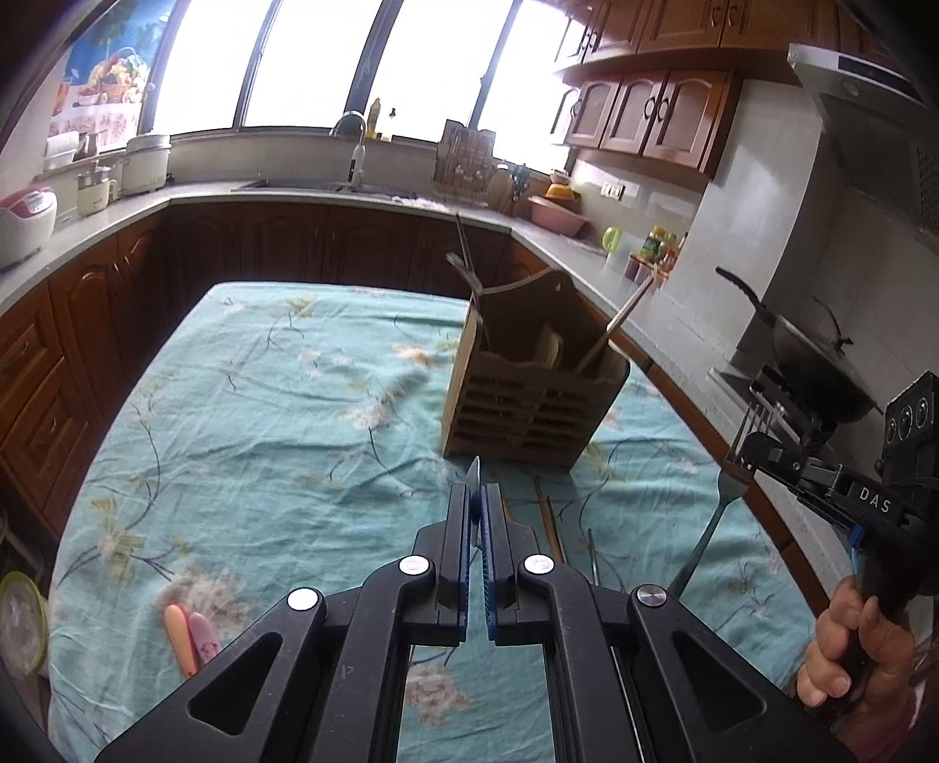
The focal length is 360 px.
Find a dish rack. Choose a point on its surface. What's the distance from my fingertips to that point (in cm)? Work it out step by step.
Where the fingertips would meet: at (474, 496), depth ≈ 13.1 cm
Dish rack: at (513, 404), depth ≈ 31.5 cm
Forward = object depth − fingertip depth = 31.5 − 13.1 = 18.4 cm
Right of the fingertips ≈ 3.4 cm
Down from the fingertips ≈ -3.3 cm
Straight-line distance = √(forward² + right² + down²) = √(18.4² + 3.4² + (-3.3)²) = 19.0 cm
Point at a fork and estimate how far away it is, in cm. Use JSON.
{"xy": [735, 478], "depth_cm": 16.8}
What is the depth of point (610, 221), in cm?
155.2
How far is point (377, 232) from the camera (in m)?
1.210
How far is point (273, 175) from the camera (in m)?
1.351
